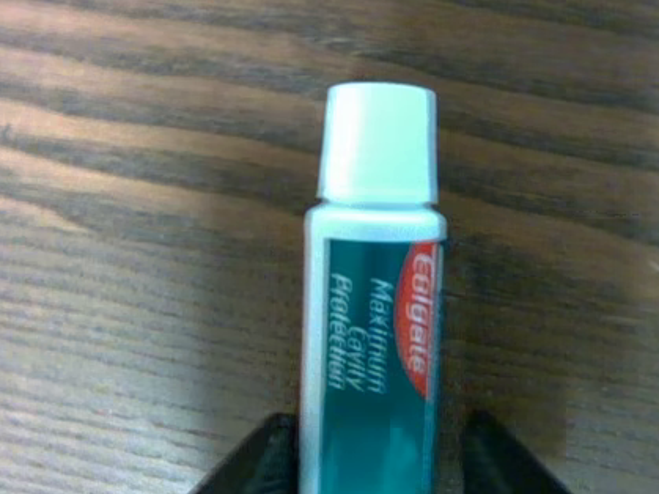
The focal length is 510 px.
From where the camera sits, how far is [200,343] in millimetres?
103

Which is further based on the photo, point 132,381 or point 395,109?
point 132,381

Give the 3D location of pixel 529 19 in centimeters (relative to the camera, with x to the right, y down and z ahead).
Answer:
(3.5, -4.0, 8.7)

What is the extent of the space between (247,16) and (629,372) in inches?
3.79

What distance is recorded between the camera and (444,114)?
91 millimetres

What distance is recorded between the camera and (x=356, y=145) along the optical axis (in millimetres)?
77

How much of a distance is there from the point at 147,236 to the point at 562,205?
0.079m

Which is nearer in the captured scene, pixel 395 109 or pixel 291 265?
pixel 395 109

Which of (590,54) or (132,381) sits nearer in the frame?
(590,54)

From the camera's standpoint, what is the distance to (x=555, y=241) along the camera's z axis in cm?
8.9

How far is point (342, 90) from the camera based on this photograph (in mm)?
79

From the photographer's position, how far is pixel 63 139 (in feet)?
0.341

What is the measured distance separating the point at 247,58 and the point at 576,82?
59 mm

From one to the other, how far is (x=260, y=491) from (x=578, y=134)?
7.8cm

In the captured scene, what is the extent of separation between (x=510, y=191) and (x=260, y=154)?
4.7cm

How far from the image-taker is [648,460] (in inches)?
3.54

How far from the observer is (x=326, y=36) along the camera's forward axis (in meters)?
0.094

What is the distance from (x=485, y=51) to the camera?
89 millimetres

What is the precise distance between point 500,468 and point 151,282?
0.072 metres

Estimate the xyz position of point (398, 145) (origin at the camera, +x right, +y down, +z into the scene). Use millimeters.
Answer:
(11, -15, 77)

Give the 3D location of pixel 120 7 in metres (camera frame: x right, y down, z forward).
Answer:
(-0.039, -0.045, 0.100)
